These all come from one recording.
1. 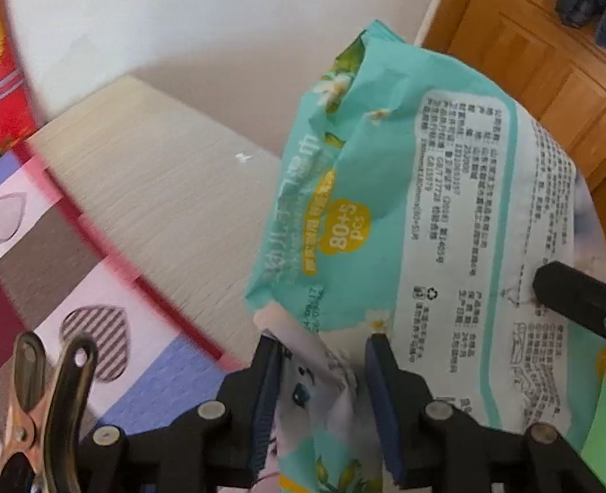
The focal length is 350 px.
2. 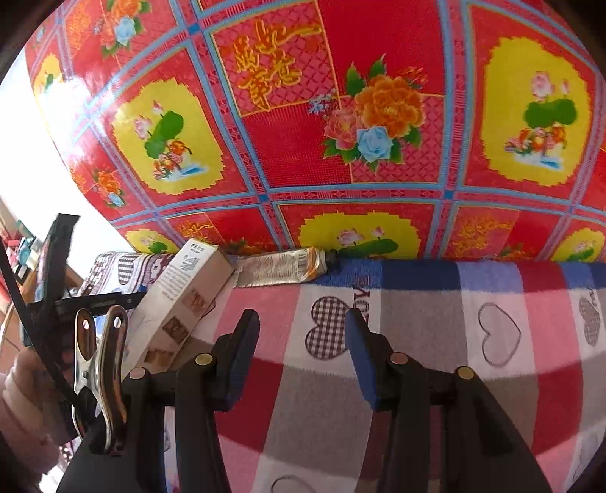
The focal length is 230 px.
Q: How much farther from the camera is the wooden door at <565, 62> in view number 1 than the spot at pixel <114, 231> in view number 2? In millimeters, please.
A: 598 millimeters
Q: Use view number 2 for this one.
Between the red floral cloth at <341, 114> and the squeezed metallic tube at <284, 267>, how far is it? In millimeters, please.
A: 148 millimeters
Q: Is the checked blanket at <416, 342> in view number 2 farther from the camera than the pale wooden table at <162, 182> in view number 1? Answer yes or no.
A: No
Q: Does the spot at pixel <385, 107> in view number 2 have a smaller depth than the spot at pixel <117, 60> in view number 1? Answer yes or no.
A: Yes
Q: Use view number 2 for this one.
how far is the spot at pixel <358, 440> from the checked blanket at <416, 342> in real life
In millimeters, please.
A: 86 millimeters
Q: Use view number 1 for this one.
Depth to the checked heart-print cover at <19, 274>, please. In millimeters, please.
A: 198 millimeters
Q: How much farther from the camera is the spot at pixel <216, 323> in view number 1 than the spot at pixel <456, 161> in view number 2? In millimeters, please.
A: 88 millimeters
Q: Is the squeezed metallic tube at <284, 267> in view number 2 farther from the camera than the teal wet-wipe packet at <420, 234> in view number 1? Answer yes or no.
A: Yes
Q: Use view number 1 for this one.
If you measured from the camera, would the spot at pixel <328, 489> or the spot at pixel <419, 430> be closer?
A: The spot at pixel <419, 430>
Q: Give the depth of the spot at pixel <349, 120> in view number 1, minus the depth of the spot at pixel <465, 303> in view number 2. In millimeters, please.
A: -44 millimeters
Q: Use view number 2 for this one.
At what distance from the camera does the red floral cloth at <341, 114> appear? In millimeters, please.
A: 119 millimeters
